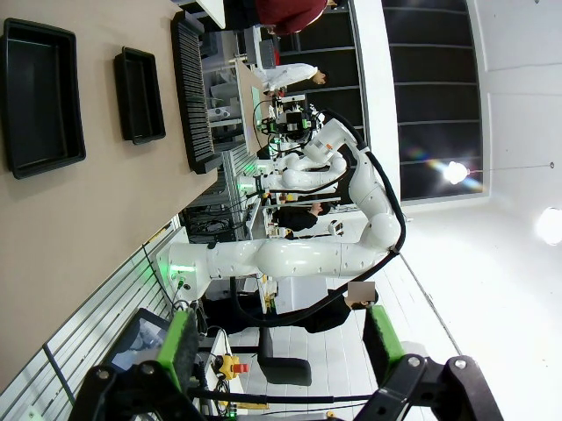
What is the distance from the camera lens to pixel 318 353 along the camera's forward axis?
2.60 metres

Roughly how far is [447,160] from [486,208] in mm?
1071

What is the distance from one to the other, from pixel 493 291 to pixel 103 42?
3.76m

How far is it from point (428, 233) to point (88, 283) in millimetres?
4556

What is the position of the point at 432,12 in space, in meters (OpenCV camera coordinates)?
(2.538, -3.392, 4.106)

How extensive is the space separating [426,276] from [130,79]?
3.66 m

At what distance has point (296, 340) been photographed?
9.207 ft

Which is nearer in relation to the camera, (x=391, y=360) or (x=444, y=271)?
(x=391, y=360)

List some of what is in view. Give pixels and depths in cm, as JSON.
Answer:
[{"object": "trays", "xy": [39, 97], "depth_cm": 30.6}]

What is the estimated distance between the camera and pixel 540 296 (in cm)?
249.4

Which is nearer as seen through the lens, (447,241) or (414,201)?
(447,241)

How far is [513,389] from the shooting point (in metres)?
1.76

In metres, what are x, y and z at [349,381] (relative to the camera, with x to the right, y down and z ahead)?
(0.550, 1.324, 2.250)

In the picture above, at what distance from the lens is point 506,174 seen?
415.6 centimetres

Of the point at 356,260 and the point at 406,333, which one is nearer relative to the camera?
the point at 356,260

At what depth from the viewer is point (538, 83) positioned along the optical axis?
9.618ft

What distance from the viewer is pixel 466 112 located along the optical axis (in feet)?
15.13

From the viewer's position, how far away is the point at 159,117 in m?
0.64
